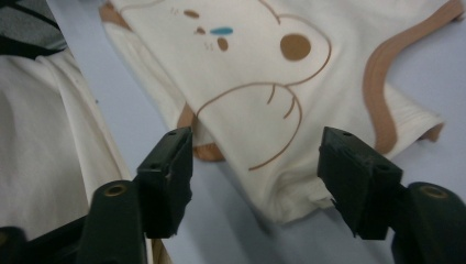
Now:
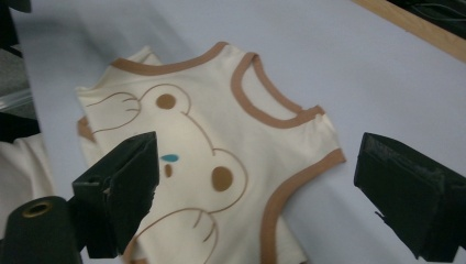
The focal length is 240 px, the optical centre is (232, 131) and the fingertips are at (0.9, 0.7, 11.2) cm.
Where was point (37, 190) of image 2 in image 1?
[69, 103]
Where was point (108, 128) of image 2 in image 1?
[138, 4]
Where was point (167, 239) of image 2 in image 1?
[236, 117]
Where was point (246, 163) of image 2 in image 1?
[325, 27]
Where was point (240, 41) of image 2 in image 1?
out of view
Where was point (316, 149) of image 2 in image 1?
[418, 7]
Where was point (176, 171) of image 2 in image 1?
[232, 44]
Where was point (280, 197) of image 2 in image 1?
[383, 58]
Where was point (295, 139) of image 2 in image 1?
[383, 0]
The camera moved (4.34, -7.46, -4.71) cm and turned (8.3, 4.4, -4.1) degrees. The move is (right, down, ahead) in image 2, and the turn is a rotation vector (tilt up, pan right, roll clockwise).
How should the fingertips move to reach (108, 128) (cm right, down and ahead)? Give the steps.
Same point in image 1: (138, 4)
Lens distortion: small
Corrected for the turn = (138, 4) rotated by (-8.3, -4.4, 4.1) degrees = (131, 36)
Disparity in y = 36 - 128 = -92 px
Pixels from centre = 36 - 131 = -95 px
Depth = (focal length · move down - pixels from centre · move ahead) / disparity = (240 · (-7.46) - (-95) · (-4.71)) / (-92) = (-1790.4 - 447.45) / (-92) = -2237.85 / (-92) = 24.3 cm
Right of the camera ≈ -12.7 cm
Down from the camera ≈ -0.4 cm
From the fingertips = (right, down, depth) - fingertips = (-12.7, -0.4, 24.3) - (0.9, 0.7, 11.2) = (-13.6, -1.1, 13.1) cm
Is that point where the fingertips would close? no
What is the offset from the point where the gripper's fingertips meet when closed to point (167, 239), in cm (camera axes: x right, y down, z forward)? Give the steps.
Same point in image 1: (236, 117)
Lens distortion: small
Corrected for the turn = (236, 117) rotated by (-8.3, -4.4, 4.1) degrees = (217, 151)
Disparity in y = 151 - 239 = -88 px
Pixels from centre = 151 - 131 = 20 px
Depth = (focal length · move down - pixels from centre · move ahead) / disparity = (240 · (-7.46) - 20 · (-4.71)) / (-88) = (-1790.4 - (-94.2)) / (-88) = -1696.2 / (-88) = 19.3 cm
Right of the camera = (x - centre x) · depth / focal length = (167 - 232) · 19.3 / 240 = -5.2 cm
Down from the camera = (y - centre y) · depth / focal length = (239 - 131) · 19.3 / 240 = 8.7 cm
From the fingertips = (right, down, depth) - fingertips = (-5.2, 8.7, 19.3) - (0.9, 0.7, 11.2) = (-6.1, 8.0, 8.1) cm
Is that point where the fingertips would close? no
